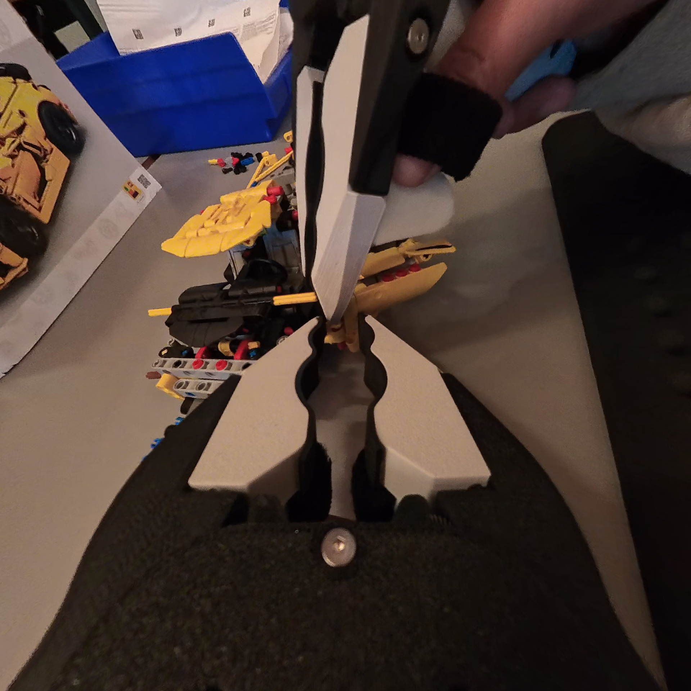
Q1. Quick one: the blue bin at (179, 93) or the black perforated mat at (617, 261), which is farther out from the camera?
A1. blue bin

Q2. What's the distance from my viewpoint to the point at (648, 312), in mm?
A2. 148

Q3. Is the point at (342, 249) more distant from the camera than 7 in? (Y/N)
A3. N

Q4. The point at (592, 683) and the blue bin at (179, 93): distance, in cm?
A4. 50.3

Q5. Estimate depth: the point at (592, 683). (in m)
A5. 0.037

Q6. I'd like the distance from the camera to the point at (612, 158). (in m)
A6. 0.210

